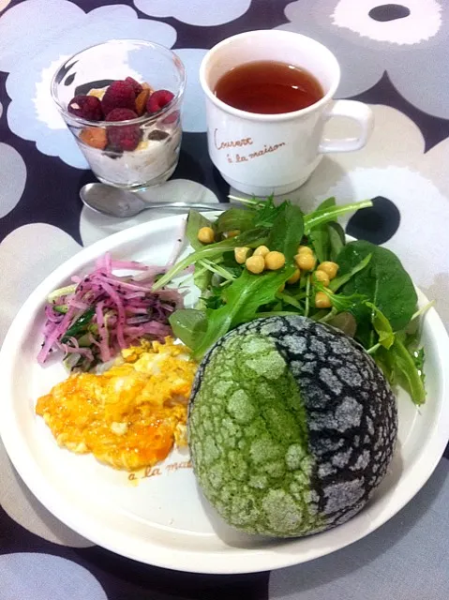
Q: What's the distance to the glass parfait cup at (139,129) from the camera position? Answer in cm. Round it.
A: The depth is 50 centimetres.
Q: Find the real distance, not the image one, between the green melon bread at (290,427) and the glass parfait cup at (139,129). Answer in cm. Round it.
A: Around 22 centimetres, point to point.
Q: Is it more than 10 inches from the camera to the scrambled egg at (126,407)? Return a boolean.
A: true
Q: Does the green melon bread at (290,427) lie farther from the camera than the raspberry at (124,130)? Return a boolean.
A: false
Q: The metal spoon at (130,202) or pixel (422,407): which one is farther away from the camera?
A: The metal spoon at (130,202), by depth.
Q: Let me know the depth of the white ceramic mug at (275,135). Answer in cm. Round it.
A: The white ceramic mug at (275,135) sits about 47 centimetres away.
